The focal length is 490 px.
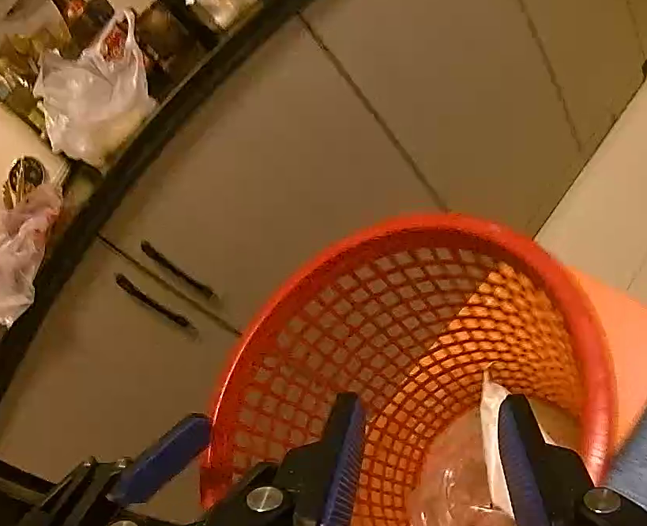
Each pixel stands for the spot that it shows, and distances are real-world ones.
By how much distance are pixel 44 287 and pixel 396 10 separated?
2.069 feet

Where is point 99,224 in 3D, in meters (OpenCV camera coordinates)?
(-0.291, -0.050, 0.576)

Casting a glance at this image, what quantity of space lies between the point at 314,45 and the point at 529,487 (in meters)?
0.655

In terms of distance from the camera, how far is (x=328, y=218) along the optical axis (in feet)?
2.447

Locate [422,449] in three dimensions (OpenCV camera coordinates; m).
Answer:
(0.072, 0.145, 0.349)

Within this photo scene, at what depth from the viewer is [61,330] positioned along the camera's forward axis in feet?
1.934

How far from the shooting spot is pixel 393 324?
293mm

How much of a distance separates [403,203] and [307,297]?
0.569 m

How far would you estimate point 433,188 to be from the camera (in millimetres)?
834

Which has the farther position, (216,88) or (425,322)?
(216,88)

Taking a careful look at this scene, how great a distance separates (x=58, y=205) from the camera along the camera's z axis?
0.587m

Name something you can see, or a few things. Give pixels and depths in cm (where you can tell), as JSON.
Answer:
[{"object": "cup", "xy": [461, 510], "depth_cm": 30.2}, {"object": "wrapper", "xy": [491, 431]}]

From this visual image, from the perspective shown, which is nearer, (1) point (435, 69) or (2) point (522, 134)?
(1) point (435, 69)

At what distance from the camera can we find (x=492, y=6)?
0.745m

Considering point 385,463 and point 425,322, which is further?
point 385,463

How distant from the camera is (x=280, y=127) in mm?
655

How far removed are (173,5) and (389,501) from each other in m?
0.724

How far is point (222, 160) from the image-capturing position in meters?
0.631
